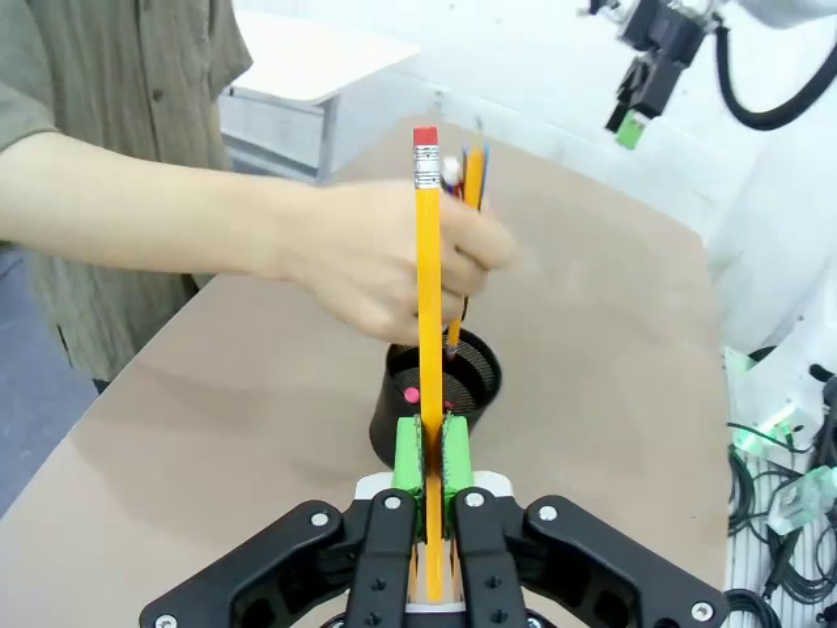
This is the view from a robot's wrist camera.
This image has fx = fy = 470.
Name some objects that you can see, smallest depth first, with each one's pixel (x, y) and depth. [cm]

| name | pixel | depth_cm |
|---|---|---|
| black mesh pencil cup | [472, 378] | 34.2 |
| white table | [748, 565] | 49.0 |
| white table | [300, 64] | 94.8 |

